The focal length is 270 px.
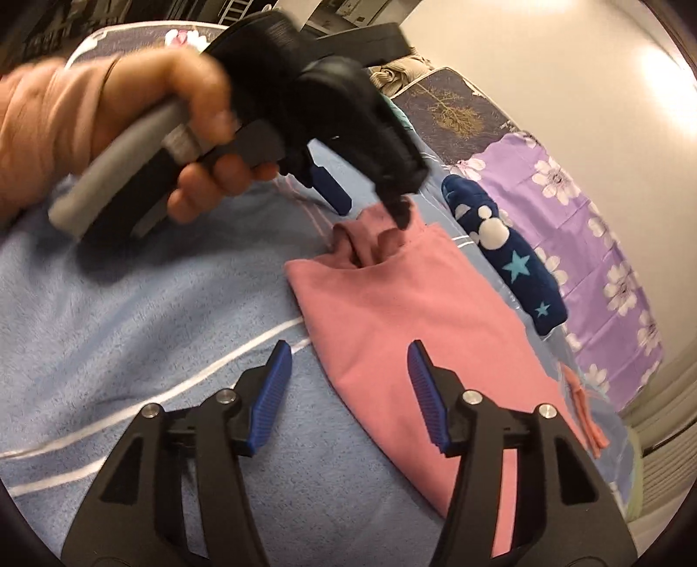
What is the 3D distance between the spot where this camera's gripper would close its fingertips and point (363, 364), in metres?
0.02

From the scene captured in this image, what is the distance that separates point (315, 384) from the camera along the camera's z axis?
0.408ft

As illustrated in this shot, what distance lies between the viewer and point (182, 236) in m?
0.13

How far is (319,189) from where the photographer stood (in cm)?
21.1

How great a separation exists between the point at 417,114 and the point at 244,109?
1.25m

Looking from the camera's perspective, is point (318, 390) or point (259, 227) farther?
point (259, 227)

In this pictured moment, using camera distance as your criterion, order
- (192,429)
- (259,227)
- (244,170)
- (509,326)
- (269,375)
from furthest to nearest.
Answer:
1. (509,326)
2. (259,227)
3. (244,170)
4. (269,375)
5. (192,429)

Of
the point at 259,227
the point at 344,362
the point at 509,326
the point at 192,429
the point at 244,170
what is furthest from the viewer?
the point at 509,326

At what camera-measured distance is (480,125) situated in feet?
3.28

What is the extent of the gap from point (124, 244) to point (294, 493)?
0.15 metres

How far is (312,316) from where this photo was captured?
14.3 cm

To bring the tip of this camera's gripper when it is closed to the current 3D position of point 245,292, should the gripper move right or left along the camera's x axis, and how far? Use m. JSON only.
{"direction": "left", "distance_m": 0.056}

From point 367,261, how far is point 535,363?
0.903ft

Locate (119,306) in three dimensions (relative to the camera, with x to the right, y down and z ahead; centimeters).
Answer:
(-10.5, 1.4, 8.8)

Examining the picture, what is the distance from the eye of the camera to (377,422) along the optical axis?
12.4 cm

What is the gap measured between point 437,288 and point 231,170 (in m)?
0.19

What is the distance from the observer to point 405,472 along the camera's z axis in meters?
0.11

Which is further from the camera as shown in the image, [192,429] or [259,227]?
[259,227]

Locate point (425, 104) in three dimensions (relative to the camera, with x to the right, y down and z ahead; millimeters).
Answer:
(371, -829, 1065)

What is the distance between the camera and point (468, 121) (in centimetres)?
101.5

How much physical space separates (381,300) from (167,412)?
0.476 feet

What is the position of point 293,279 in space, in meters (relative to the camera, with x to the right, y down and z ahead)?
(-0.032, 0.002, 0.151)

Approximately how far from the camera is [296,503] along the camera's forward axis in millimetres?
79

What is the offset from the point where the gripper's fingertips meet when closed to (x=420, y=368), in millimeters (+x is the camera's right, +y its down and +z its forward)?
(28, 1, -29)

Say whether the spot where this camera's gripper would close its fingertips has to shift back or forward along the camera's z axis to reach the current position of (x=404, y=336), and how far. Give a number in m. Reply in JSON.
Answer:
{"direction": "forward", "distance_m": 0.043}

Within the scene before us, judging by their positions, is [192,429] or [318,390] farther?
[318,390]
